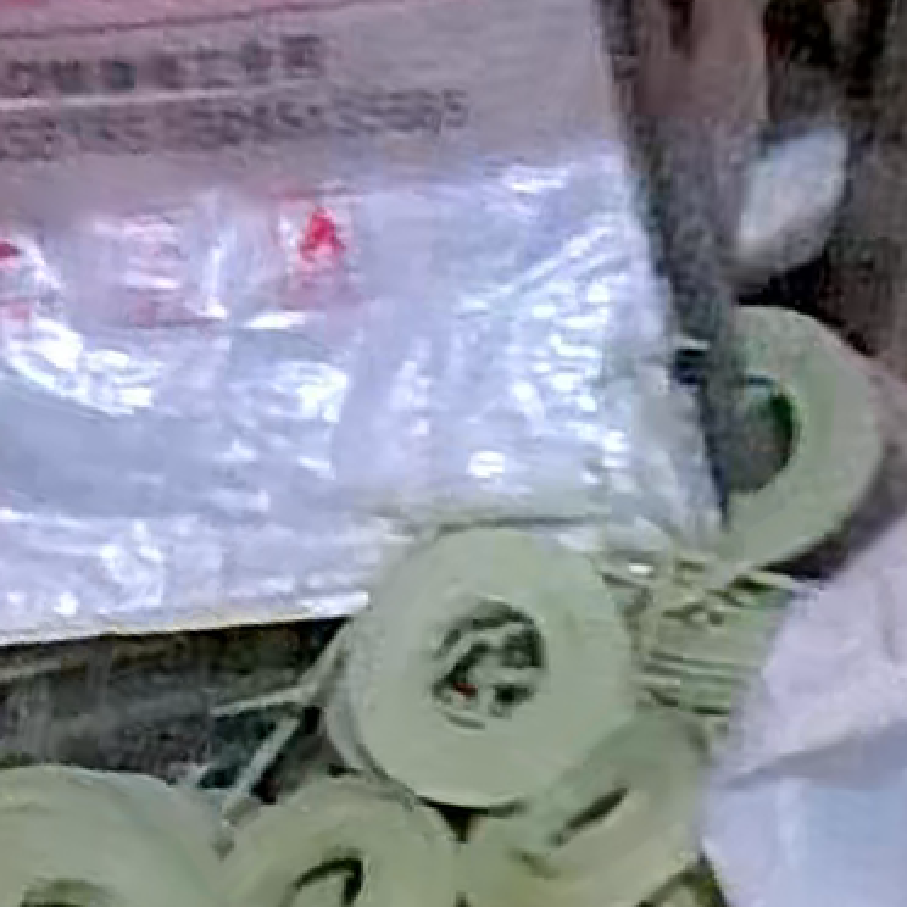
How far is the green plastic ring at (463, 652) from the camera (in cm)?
91.8
